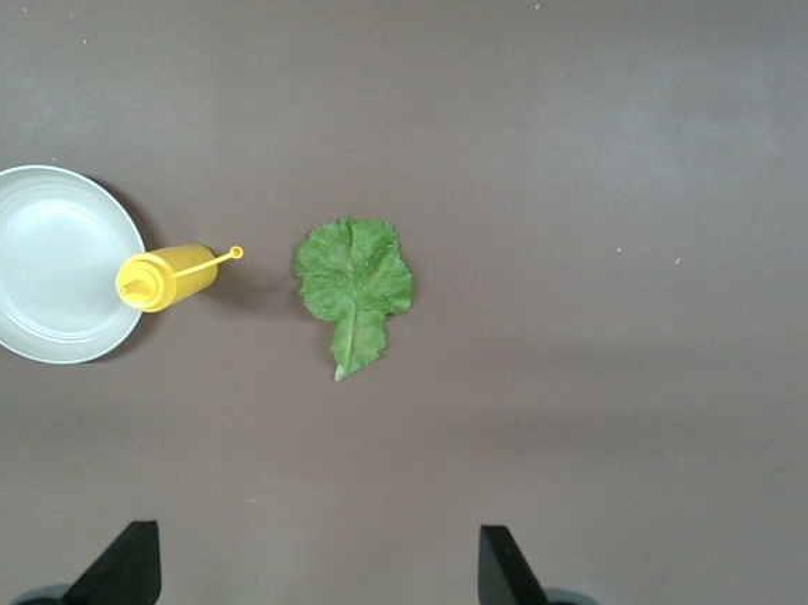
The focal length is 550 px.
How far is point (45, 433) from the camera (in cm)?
61.2
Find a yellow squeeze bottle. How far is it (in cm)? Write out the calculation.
Position in the image: (154, 279)
Endpoints: (119, 292), (242, 251)
Span in the image = √((242 - 119)² + (292 - 251)²) = 130 px
Physical span ≈ 9.9 cm
Depth = focal length × physical span / span in the image = 550 × 9.9 / 130 = 41.9 cm
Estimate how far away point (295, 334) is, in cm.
58.7
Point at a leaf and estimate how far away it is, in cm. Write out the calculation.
Position in the image: (354, 277)
Endpoints: (331, 223), (383, 347)
Span in the image = √((383 - 331)² + (347 - 223)²) = 134 px
Physical span ≈ 13.8 cm
Depth = focal length × physical span / span in the image = 550 × 13.8 / 134 = 56.6 cm
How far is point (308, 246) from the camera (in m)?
0.556
